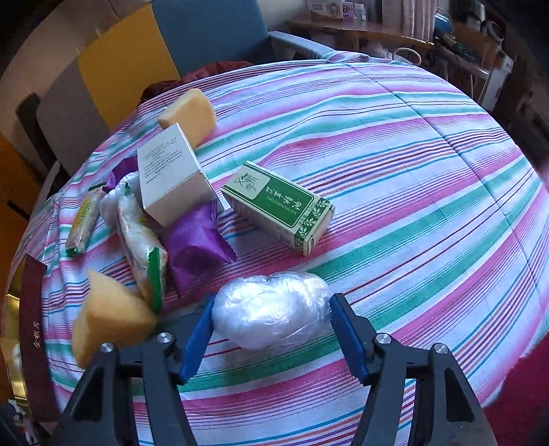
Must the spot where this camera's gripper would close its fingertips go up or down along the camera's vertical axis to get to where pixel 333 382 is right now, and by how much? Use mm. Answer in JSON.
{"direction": "down", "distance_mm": 50}

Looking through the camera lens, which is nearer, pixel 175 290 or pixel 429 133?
pixel 175 290

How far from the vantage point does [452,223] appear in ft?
0.428

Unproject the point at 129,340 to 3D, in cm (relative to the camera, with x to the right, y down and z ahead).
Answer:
(-10.5, 7.4, 11.5)

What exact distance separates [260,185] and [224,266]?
0.209 feet

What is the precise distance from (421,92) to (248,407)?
457 millimetres

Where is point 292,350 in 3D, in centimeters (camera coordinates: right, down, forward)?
(1.2, 6.8, 11.7)

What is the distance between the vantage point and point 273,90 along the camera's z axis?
0.827ft

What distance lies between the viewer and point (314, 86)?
0.243 meters

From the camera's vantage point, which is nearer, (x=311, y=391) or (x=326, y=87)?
(x=311, y=391)

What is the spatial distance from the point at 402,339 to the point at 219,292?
11.6cm

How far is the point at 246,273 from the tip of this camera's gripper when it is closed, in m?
0.029

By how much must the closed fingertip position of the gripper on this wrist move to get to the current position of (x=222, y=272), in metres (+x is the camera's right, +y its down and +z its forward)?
(-0.038, -0.013, 0.020)

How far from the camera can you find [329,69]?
0.887 ft

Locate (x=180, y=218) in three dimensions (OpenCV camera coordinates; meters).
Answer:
(-0.066, -0.015, 0.141)

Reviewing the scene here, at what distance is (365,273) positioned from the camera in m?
0.131

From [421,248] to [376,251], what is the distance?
0.124 feet

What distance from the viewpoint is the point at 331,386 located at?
4.01 inches

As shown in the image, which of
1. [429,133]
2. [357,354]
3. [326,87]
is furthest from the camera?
[326,87]

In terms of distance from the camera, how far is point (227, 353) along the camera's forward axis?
12.3cm

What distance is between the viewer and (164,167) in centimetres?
14.1

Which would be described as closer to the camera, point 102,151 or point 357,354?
point 357,354

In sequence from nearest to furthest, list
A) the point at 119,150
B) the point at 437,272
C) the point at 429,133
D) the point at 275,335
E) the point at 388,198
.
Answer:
the point at 275,335 < the point at 437,272 < the point at 388,198 < the point at 429,133 < the point at 119,150

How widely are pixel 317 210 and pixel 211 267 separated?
3.38 inches

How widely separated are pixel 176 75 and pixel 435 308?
0.938 m

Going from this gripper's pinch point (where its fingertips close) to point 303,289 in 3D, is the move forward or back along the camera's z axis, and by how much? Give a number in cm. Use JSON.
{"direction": "back", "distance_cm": 2.2}

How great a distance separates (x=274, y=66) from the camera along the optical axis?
1.003 ft
